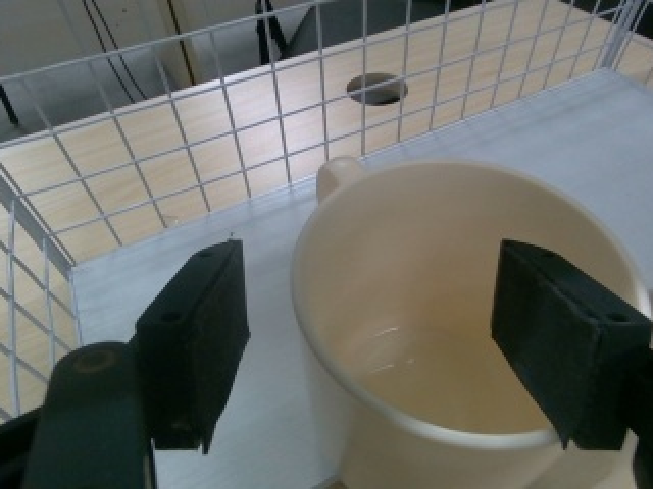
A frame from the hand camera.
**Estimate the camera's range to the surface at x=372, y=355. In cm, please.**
It's about 18.6 centimetres away.

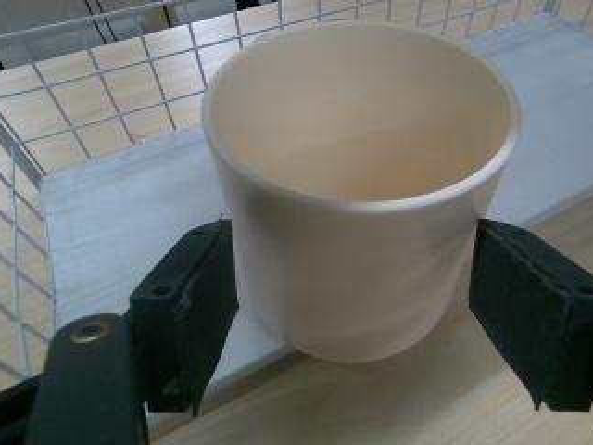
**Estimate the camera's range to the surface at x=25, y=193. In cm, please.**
It's about 23.9 centimetres away.

